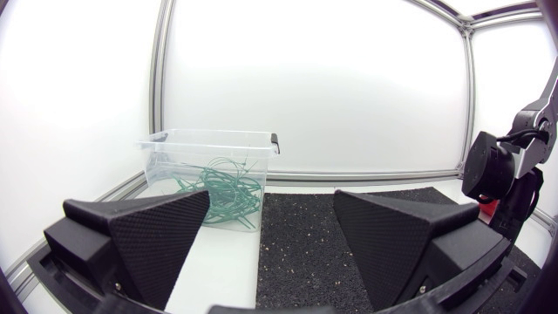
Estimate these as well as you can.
Let me know the depth of point (362, 218).

0.075 m

When you look at this photo, can you tell me which of the two, point (236, 285) or point (179, 91), is positioned farther away from the camera that took it?

point (179, 91)

What distance separates point (218, 287) from the camera?

0.215 m

Distance from camera to point (389, 132): does it exceed 1 m? Reply YES or NO.

NO

Guess how far point (196, 267) is from the lens.

0.248 m

Tell me the distance between point (362, 218) and point (389, 132).

0.671 m

Point (232, 289) closer than 0.12 m to the lens? Reply YES or NO.

NO

